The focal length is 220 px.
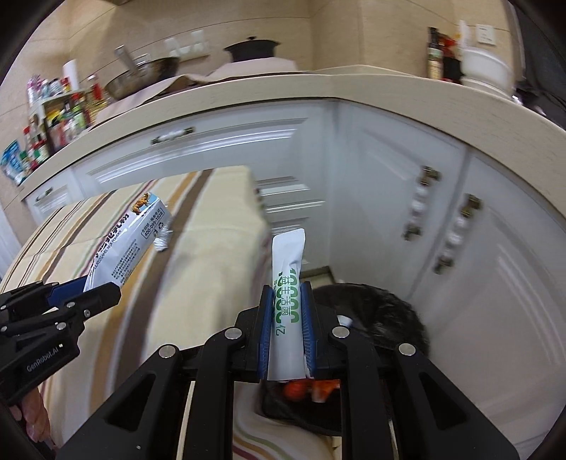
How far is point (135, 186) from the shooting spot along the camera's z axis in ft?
1.360

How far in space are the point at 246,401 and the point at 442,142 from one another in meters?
0.399

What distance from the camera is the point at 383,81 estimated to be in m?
0.242

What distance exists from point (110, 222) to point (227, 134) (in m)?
0.343

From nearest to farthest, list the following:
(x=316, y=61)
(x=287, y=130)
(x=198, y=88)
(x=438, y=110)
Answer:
(x=438, y=110) → (x=198, y=88) → (x=287, y=130) → (x=316, y=61)

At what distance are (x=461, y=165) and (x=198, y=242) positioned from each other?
32.6 centimetres

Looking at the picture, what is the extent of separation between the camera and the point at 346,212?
596mm

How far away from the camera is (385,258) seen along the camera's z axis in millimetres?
412

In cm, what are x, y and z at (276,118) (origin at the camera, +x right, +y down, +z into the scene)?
(-2.4, -29.4, 48.0)

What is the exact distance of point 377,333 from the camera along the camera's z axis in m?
0.368

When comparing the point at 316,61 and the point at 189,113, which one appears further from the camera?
the point at 316,61

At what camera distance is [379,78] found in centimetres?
24.7

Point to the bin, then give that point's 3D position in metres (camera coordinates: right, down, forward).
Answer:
[389, 315], at (0.196, 0.146, 0.359)

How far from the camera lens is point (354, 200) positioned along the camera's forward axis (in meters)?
0.528

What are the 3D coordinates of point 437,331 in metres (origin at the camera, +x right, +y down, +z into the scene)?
(0.242, 0.150, 0.261)

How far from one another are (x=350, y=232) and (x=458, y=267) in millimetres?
383

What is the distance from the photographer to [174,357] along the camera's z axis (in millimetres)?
61

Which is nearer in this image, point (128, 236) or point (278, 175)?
point (128, 236)
